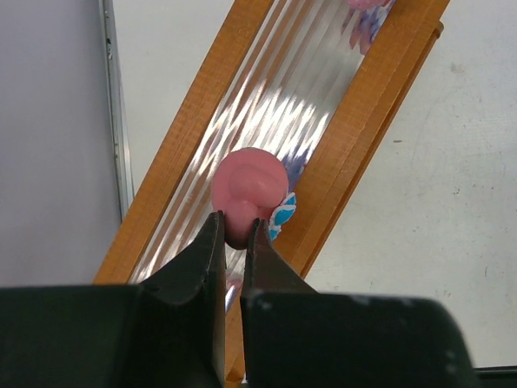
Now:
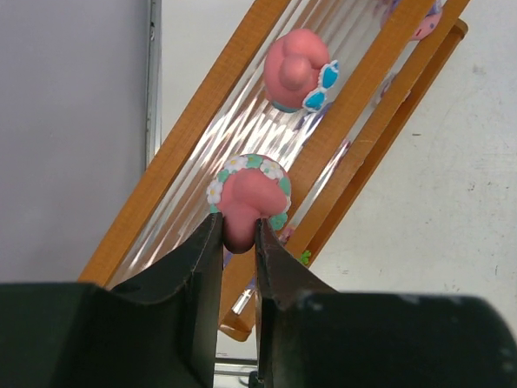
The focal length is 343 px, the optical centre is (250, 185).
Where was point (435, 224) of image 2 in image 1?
[423, 232]
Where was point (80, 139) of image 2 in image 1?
[38, 189]
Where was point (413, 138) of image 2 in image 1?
[394, 145]
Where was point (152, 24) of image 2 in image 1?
[108, 41]
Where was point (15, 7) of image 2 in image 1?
out of view
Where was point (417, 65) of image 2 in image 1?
[395, 83]
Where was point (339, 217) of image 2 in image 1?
[325, 235]
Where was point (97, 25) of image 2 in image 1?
[43, 58]
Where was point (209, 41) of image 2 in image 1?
[172, 57]
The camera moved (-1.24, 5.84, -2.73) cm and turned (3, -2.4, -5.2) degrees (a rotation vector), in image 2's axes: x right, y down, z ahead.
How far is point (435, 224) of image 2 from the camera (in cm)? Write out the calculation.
Match in image 1: (423, 232)
Lens distortion: small
With the camera's turn undone = (423, 232) rotated by (-3, 2.4, 5.2) degrees = (437, 268)
Parallax in y = 268 - 224 = 44 px
Pixels from centre = 268 - 185 = 83 px
Depth = (focal length * move down - pixels from centre * move ahead) / parallax = (343 * 5.84 - 83 * (-2.73)) / 44 = (2003.12 - (-226.59)) / 44 = 2229.71 / 44 = 50.7 cm
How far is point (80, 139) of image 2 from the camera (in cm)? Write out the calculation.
Match in image 1: (38, 189)
Lens distortion: small
With the camera's turn undone = (38, 189) rotated by (-3, 2.4, 5.2) degrees = (57, 188)
Parallax in y = 188 - 139 = 49 px
Pixels from centre = 188 - 185 = 3 px
Depth = (focal length * move down - pixels from centre * move ahead) / parallax = (343 * 5.84 - 3 * (-2.73)) / 49 = (2003.12 - (-8.19)) / 49 = 2011.31 / 49 = 41.0 cm
